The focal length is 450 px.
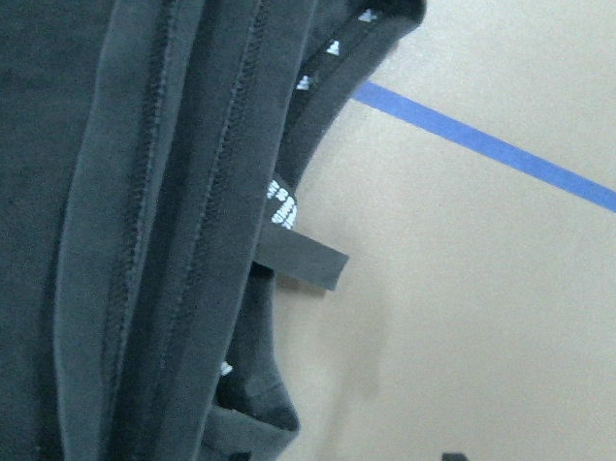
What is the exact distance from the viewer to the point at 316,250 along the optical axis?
0.565ft

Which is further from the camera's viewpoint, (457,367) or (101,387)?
(457,367)

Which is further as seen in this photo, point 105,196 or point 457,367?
point 457,367

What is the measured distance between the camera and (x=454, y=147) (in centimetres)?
20.3

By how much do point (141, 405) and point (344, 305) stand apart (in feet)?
0.276

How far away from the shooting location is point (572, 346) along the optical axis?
219mm

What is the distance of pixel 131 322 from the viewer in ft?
0.500

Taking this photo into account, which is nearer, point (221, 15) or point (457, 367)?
point (221, 15)

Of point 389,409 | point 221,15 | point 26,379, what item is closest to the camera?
point 26,379

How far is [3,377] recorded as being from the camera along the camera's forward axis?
0.461 ft

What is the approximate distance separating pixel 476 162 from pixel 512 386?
0.106 meters

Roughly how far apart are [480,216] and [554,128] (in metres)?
0.062

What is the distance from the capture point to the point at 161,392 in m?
0.152

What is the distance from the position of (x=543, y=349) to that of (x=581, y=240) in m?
0.058

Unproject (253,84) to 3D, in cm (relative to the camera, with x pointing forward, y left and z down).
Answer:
(17.0, 2.1, -5.6)

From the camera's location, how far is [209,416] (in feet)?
0.505

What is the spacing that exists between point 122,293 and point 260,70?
0.096 m

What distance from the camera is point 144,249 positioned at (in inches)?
6.00

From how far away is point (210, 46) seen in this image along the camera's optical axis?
0.539ft

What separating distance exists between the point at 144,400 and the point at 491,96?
7.65 inches

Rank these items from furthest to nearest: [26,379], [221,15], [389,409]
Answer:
[389,409], [221,15], [26,379]

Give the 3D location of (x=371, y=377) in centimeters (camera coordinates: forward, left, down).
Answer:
(18.8, -2.6, 6.2)

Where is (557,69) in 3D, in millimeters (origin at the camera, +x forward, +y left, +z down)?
(222, -124, -80)
